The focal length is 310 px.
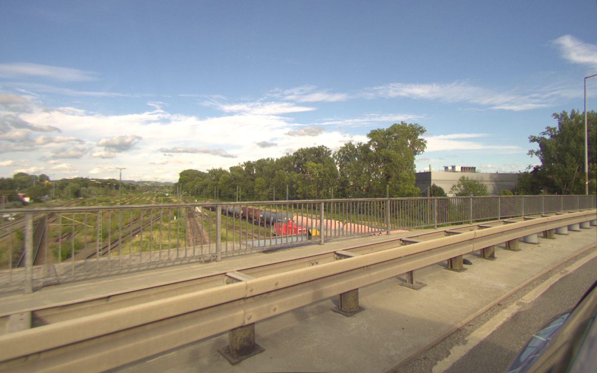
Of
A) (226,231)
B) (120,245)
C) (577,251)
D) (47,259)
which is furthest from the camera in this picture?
(226,231)

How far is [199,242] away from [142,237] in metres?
10.1

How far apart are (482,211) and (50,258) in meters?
54.2

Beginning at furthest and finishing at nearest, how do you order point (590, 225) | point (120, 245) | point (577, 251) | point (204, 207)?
point (120, 245) → point (590, 225) → point (577, 251) → point (204, 207)

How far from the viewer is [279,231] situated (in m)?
60.3

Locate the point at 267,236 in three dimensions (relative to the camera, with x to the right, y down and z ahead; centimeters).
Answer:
(-541, 1038, 6195)

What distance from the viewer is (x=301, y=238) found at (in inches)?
2182

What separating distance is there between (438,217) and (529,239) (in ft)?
8.67

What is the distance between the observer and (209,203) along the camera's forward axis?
202 inches

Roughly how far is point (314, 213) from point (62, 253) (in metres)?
50.2

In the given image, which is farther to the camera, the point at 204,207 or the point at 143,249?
the point at 143,249

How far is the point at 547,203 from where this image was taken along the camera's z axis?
51.3 feet

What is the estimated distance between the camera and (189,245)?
54522mm

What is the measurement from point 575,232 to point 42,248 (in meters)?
66.8

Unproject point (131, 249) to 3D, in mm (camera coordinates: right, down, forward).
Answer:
(-24481, 9611, 46437)

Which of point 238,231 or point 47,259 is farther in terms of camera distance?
point 238,231

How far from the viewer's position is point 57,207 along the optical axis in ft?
12.6

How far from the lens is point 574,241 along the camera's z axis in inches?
308

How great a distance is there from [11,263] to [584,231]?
5672cm

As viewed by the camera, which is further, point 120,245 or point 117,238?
point 117,238

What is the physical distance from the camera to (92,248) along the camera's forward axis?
51873mm

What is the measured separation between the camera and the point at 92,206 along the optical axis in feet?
13.4

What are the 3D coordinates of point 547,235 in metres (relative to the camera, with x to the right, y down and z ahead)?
(6.75, 1.36, 8.24)
